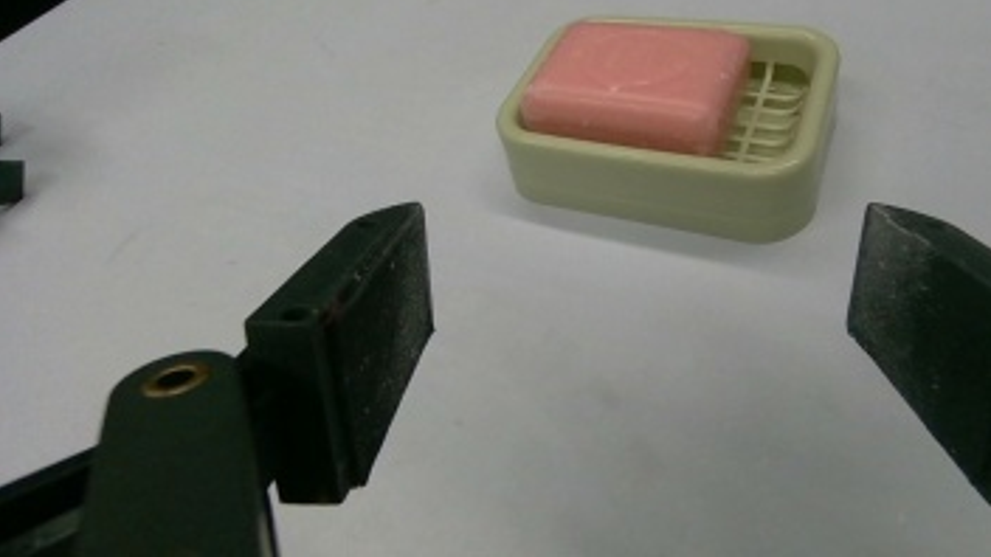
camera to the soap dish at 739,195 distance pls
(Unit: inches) 8.1
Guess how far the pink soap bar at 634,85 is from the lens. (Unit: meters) 0.219
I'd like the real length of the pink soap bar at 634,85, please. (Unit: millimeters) 76
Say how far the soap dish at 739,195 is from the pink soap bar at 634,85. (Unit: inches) 2.1
